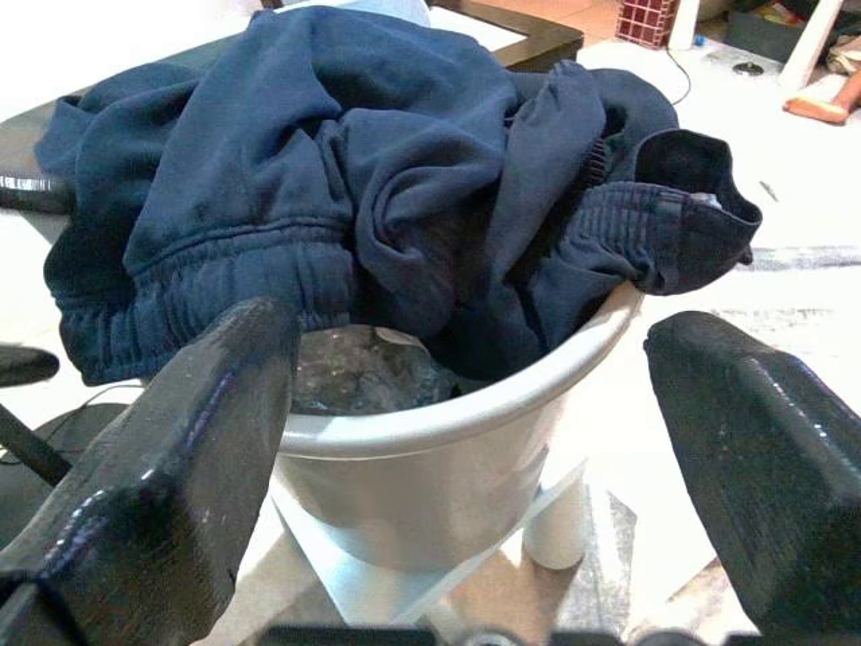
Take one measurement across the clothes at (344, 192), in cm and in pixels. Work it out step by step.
Real size ≈ 30.0 cm
Edge pixels: (74, 192), (739, 192)
Size in the image = 739 − 74 = 665 px
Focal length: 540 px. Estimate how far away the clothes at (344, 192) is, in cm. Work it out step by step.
Distance = focal length × real size ÷ size in the image = 540 × 30.0 ÷ 665 = 24.4 cm
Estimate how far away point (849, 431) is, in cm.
6.2
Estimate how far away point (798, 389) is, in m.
0.068
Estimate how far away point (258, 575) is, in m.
0.769
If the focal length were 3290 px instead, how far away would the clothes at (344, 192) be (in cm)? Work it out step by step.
Distance = focal length × real size ÷ size in the image = 3290 × 30.0 ÷ 665 = 148.4 cm
